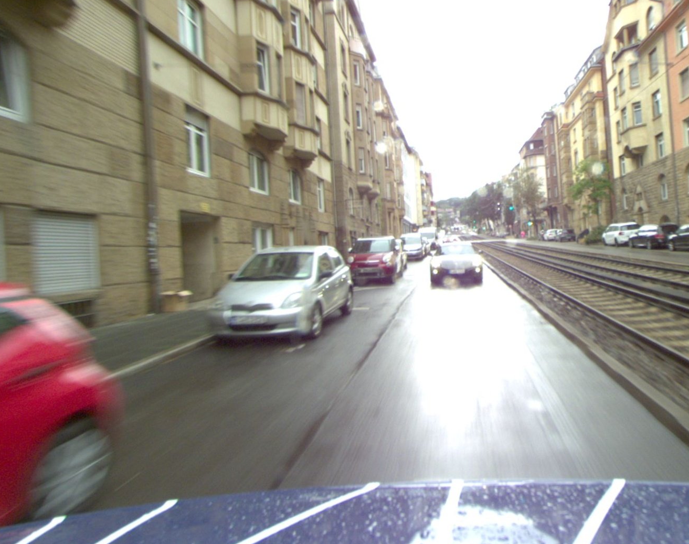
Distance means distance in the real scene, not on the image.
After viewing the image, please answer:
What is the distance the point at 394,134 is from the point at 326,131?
32.7 m

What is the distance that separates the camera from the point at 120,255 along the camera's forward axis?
36.1 feet

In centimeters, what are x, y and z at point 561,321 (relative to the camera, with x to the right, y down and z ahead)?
(391, 90, 797)

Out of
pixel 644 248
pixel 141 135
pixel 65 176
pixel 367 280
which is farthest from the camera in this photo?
pixel 644 248

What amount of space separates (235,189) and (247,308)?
9017mm

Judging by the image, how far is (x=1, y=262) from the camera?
858cm

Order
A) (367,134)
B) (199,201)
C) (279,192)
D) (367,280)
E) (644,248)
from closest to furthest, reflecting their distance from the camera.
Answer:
(199,201) < (367,280) < (279,192) < (644,248) < (367,134)

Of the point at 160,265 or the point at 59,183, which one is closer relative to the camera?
the point at 59,183

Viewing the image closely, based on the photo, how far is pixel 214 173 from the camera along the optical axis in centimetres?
1478

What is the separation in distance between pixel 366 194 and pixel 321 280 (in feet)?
99.0

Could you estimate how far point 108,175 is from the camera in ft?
35.2

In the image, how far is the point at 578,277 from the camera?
46.5 ft

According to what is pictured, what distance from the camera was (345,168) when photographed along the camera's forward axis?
101 feet

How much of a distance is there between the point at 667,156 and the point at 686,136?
2.81 meters

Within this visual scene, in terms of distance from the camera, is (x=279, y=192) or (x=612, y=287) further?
(x=279, y=192)

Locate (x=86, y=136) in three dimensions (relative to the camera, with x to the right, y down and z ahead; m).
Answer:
(-4.56, -2.57, 10.19)

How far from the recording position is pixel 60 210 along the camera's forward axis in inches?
377

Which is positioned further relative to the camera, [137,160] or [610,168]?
[610,168]

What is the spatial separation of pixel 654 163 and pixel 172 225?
116ft

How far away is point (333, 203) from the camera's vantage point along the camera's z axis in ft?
90.3

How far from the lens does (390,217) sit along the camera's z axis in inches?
2000

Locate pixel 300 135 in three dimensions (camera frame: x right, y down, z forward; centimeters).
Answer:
(-152, -572, 2051)

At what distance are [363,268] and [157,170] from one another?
6797mm
